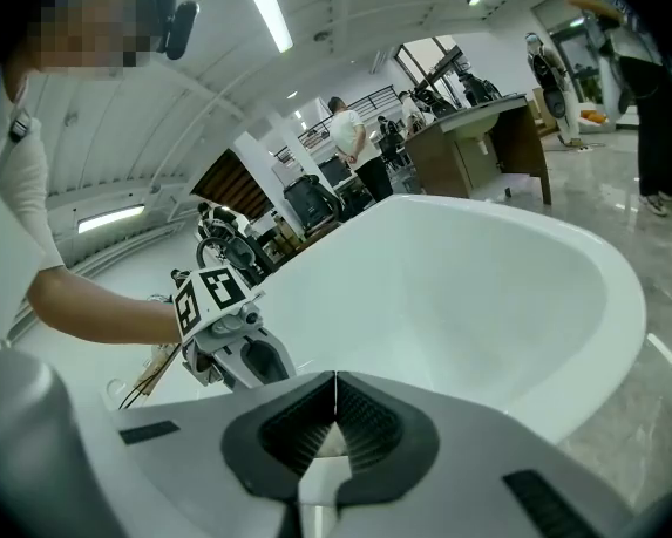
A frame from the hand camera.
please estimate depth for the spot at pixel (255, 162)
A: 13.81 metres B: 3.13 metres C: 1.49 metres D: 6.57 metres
B
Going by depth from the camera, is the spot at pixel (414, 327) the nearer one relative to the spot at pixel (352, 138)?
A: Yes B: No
A
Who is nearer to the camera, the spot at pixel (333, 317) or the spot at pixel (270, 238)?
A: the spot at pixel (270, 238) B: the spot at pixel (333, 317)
B
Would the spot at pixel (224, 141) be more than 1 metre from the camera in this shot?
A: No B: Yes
B
